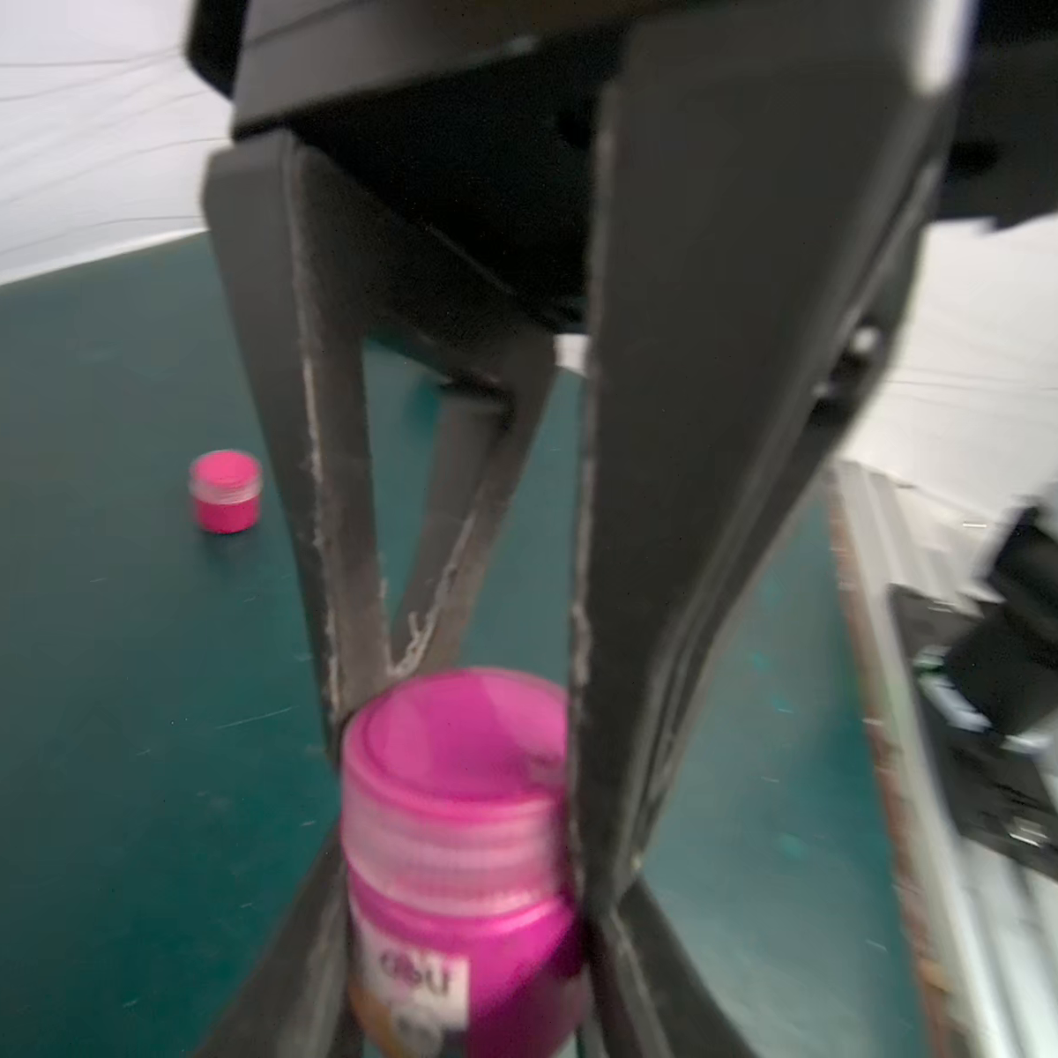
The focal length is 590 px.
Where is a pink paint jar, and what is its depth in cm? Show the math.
Position in the image: (453, 963)
Edge pixels: (347, 873), (563, 859)
Span in the image = √((563 − 347)² + (873 − 859)²) = 216 px
Physical span ≈ 2.6 cm
Distance = focal length × physical span ÷ span in the image = 590 × 2.6 ÷ 216 = 7.1 cm
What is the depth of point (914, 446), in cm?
61.2
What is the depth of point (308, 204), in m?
0.074
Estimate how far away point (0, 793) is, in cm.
22.1
